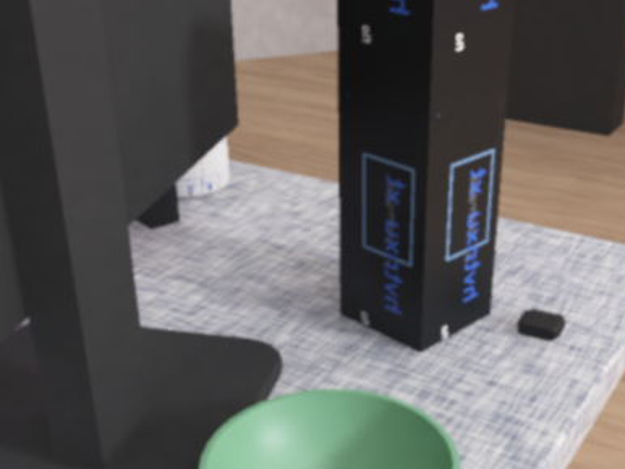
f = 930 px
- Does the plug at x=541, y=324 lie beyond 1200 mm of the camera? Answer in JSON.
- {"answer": false}
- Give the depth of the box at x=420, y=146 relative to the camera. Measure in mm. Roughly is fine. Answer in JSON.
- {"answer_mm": 509}
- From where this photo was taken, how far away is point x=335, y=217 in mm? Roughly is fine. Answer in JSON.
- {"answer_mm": 755}
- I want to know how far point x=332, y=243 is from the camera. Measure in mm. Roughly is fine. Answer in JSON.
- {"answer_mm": 709}
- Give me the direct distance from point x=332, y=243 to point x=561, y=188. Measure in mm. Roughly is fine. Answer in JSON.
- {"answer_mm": 1919}
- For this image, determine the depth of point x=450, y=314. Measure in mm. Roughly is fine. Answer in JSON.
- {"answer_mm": 568}
